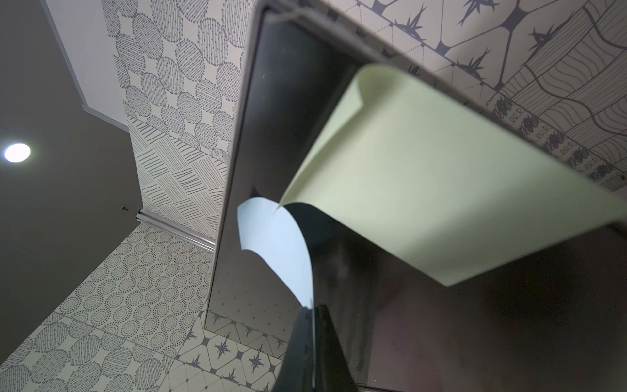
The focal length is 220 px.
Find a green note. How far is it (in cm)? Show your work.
Position in the image: (441, 186)
Edges: (324, 127), (538, 250)
Size in pixels = √((538 - 324)² + (250 - 127)²) = 247 px
Real size ≈ 6.7 cm
Depth = focal length · real size / size in pixels = 220 · 6.7 / 247 = 6.0 cm
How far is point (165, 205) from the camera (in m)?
0.77
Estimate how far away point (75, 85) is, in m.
0.68
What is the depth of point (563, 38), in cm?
29.2
